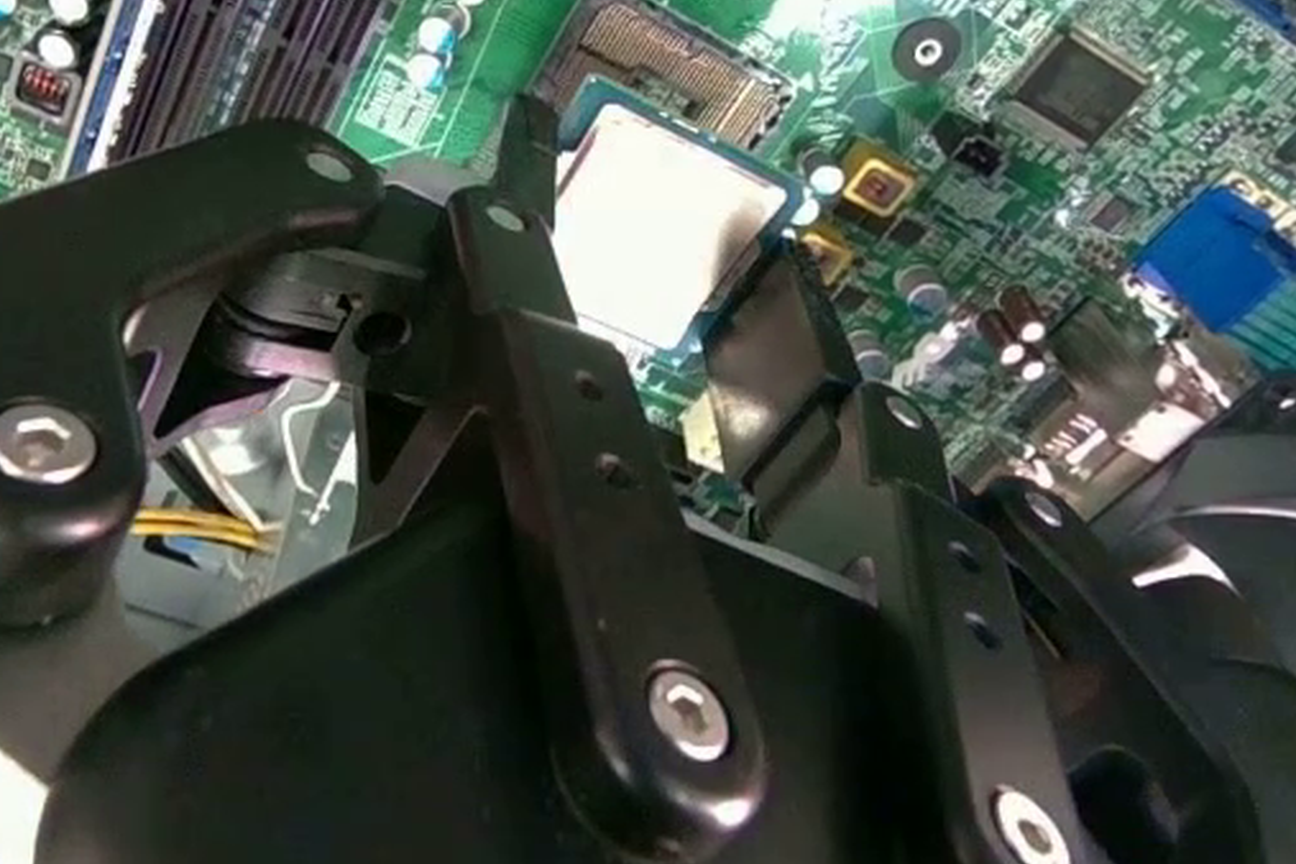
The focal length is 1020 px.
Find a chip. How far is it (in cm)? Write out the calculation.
Pixel: (1077, 88)
Edges: (1048, 140), (1104, 51)
Size in the image = sqrt((1104 - 1048)**2 + (140 - 51)**2) = 105 px
Real size ~ 1.8 cm
Depth = focal length * real size / size in the image = 1020 * 1.8 / 105 = 17.5 cm
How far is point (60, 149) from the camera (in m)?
0.188
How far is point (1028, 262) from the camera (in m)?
0.207
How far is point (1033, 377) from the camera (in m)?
0.213
